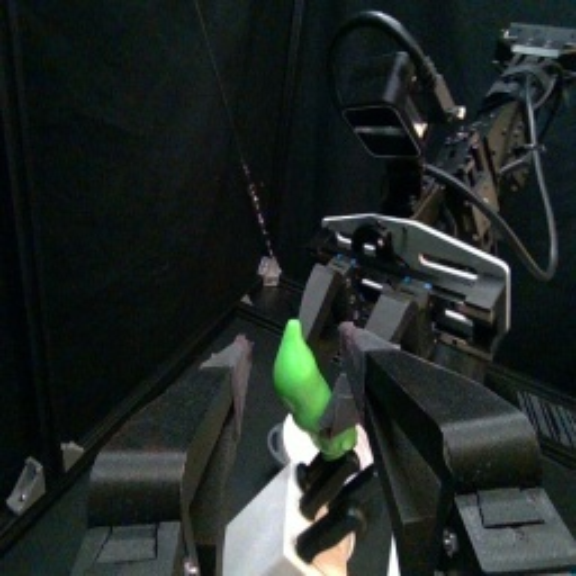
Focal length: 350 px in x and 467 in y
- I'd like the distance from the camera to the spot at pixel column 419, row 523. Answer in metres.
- ~0.100 metres
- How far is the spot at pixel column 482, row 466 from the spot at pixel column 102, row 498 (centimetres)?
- ~7.6 centimetres
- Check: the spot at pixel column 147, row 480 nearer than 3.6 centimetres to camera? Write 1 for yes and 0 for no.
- 0
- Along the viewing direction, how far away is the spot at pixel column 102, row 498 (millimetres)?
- ~69 millimetres
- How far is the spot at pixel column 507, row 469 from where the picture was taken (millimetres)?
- ~71 millimetres
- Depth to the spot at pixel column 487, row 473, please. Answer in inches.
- ~2.8 inches
